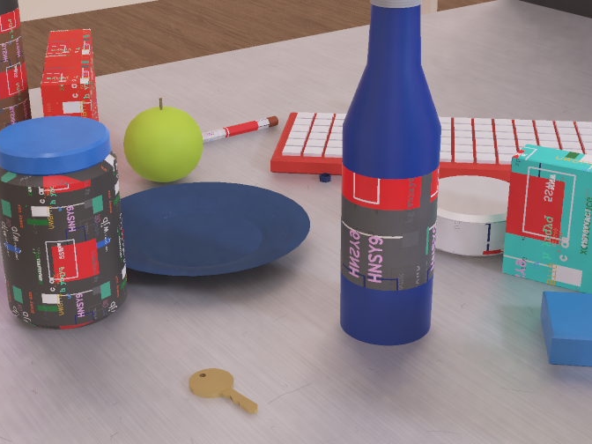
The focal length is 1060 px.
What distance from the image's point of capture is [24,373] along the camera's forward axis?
0.649 metres

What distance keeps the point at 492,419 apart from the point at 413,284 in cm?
10.1

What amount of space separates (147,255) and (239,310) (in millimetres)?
106

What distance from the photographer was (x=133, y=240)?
807 millimetres

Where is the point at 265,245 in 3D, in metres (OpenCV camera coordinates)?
(-0.023, 0.018, 0.795)

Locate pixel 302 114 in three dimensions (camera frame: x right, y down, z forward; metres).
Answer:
(0.006, -0.106, 1.039)

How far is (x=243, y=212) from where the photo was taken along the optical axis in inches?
33.51

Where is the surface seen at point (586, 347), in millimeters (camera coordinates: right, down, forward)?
(176, 76, 648)

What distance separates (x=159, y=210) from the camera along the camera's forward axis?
851 millimetres

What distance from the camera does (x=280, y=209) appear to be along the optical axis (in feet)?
2.760

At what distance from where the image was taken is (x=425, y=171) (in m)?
0.634

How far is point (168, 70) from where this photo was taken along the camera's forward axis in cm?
123.7

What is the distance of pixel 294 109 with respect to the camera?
3.624 feet

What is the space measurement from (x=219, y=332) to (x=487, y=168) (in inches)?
13.10

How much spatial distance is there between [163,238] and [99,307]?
0.427 feet

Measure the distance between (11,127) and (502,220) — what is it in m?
0.354

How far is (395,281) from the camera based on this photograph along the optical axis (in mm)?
658

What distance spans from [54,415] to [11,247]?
0.125 m
